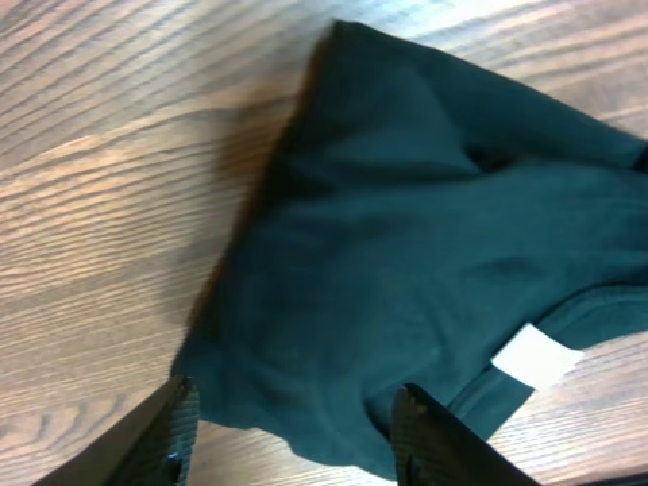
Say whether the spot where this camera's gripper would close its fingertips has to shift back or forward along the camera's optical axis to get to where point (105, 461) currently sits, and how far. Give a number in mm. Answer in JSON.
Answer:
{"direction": "back", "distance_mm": 38}

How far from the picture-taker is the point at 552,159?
0.205m

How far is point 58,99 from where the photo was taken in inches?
8.09

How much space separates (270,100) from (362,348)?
12.8cm

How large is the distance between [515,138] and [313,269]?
0.383ft

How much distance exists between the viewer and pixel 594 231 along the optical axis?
0.212 metres

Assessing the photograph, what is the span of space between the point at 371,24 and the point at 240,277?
5.22 inches

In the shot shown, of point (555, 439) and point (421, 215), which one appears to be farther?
point (555, 439)

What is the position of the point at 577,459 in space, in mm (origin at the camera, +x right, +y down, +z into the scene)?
(195, 167, 346)

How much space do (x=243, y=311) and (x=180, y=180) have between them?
0.253ft

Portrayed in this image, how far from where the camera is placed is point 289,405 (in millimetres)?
218

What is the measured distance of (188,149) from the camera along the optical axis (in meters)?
0.220

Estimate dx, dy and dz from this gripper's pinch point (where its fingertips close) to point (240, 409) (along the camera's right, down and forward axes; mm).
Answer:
(-37, 53, 131)

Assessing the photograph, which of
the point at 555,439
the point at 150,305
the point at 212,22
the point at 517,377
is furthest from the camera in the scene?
the point at 555,439

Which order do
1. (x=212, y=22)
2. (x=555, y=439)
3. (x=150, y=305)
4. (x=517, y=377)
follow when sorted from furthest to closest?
(x=555, y=439) → (x=150, y=305) → (x=517, y=377) → (x=212, y=22)

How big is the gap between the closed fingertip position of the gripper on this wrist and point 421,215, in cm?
12.1

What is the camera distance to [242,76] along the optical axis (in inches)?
8.11

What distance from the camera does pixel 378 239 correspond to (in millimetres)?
197

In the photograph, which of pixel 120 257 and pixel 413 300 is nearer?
pixel 413 300

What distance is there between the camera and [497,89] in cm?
21.0

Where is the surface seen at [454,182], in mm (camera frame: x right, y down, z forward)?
(57, -26, 196)

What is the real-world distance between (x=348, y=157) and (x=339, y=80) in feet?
0.116

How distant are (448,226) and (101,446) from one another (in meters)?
0.167

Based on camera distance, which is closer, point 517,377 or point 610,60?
point 610,60

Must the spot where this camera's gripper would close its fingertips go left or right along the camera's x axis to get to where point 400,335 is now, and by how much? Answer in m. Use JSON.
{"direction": "right", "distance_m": 0.043}

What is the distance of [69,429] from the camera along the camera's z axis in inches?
12.19

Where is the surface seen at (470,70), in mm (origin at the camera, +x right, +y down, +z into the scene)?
(68, -80, 207)
